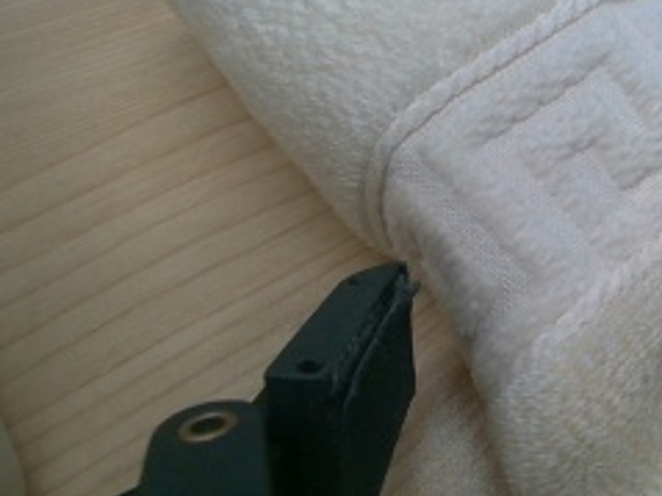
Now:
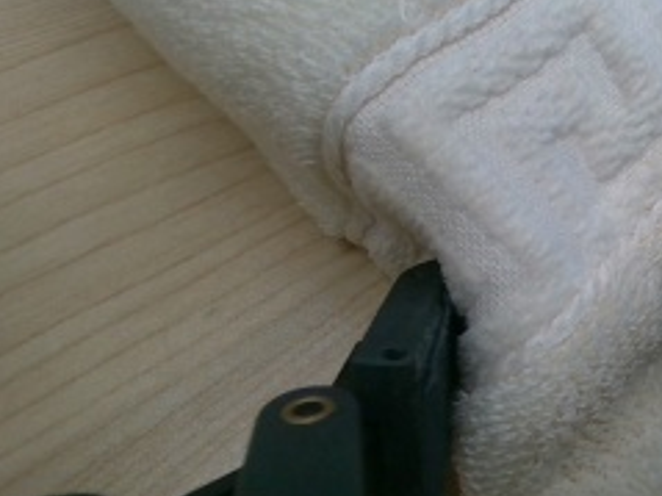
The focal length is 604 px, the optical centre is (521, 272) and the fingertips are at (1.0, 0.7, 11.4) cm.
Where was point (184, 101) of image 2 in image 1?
[272, 146]
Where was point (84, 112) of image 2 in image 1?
[196, 157]
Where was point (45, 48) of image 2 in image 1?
[166, 106]
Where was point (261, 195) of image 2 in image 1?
[339, 223]
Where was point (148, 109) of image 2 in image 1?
[246, 153]
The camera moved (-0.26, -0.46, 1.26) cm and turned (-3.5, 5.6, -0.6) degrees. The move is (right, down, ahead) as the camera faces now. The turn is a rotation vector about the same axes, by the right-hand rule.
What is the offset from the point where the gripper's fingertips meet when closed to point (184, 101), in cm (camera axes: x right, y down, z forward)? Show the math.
Same point in image 1: (272, 146)
Lens distortion: small, but there's too little parallax to triangulate reliably
Depth by eye ≈ 12.9 cm
Right of the camera = (x - centre x) * depth / focal length = (184 - 521) * 12.9 / 604 = -7.2 cm
Down from the camera = (y - centre y) * depth / focal length = (101 - 272) * 12.9 / 604 = -3.7 cm
Offset = (right, down, depth) - fingertips = (-7.2, -3.7, 12.9) - (1.0, 0.7, 11.4) = (-8.2, -4.4, 1.5) cm
Between the fingers? no
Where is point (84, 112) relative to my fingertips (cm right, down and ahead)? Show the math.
Same point in image 1: (196, 157)
Lens distortion: small
Without the rotation = (196, 157) rotated by (3.5, -5.6, 0.6) degrees = (111, 106)
Parallax in x = 111 - 84 = 27 px
Pixels from centre = 111 - 521 = -410 px
Depth = (focal length * move right - pixels from centre * move ahead) / parallax = (604 * (-0.26) - (-410) * 1.26) / 27 = (-157.04 - (-516.6)) / 27 = 359.56 / 27 = 13.3 cm
Right of the camera = (x - centre x) * depth / focal length = (84 - 521) * 13.3 / 604 = -9.6 cm
Down from the camera = (y - centre y) * depth / focal length = (112 - 272) * 13.3 / 604 = -3.5 cm
Offset = (right, down, depth) - fingertips = (-9.6, -3.5, 13.3) - (1.0, 0.7, 11.4) = (-10.6, -4.2, 1.9) cm
Between the fingers? no
